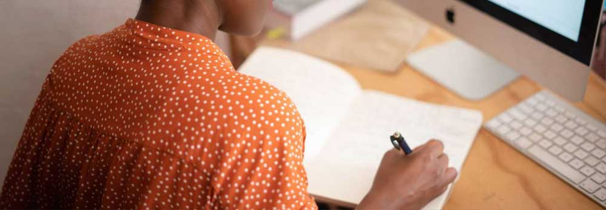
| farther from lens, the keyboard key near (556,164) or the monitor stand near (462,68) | The monitor stand. |
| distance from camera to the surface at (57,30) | 1.29 m. |
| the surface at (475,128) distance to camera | 1.30 m. |
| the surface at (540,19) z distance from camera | 1.25 m. |
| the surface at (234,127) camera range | 1.05 m. |
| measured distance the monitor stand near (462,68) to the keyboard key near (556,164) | 0.28 m. |
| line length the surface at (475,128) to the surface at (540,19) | 0.19 m. |
